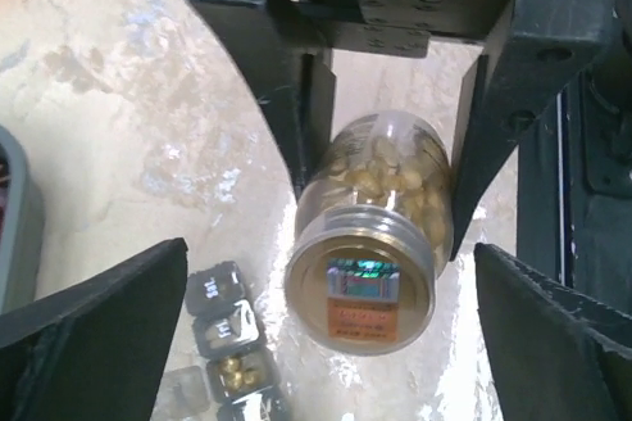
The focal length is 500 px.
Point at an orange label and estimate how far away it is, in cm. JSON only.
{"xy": [369, 321], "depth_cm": 13.2}
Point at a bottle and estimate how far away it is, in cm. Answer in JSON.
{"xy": [372, 221], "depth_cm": 12.8}
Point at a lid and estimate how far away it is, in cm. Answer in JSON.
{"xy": [362, 266], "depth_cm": 12.6}
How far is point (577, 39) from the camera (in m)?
0.110
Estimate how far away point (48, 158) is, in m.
0.393
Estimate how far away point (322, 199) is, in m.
0.150
